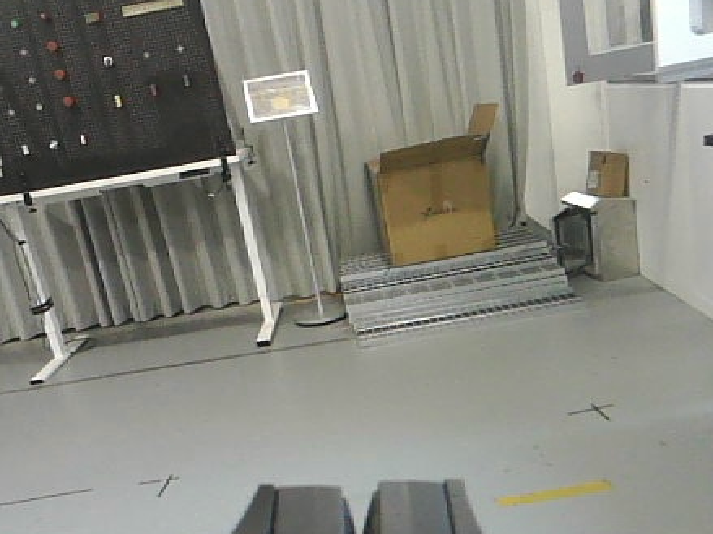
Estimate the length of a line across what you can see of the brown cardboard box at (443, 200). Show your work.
Real size ≈ 53.4 cm
Edges: (432, 141), (454, 256)
Size in pixels = √((454 − 432)² + (256 − 141)²) = 117 px
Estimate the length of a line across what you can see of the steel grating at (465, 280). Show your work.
Real size ≈ 94.4 cm
Edges: (347, 305), (555, 262)
Size in pixels = √((555 − 347)² + (305 − 262)²) = 212 px
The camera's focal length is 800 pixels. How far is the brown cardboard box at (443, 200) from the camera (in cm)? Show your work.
Depth = focal length × real size / size in pixels = 800 × 53.4 / 117 = 365.1 cm
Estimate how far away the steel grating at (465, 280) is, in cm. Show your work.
Depth = focal length × real size / size in pixels = 800 × 94.4 / 212 = 356.2 cm
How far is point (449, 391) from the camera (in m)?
2.703
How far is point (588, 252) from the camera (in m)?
3.763
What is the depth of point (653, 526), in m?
1.774
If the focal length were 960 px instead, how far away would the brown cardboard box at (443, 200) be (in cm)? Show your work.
Depth = focal length × real size / size in pixels = 960 × 53.4 / 117 = 438.2 cm
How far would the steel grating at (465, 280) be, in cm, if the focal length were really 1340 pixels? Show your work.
Depth = focal length × real size / size in pixels = 1340 × 94.4 / 212 = 596.7 cm
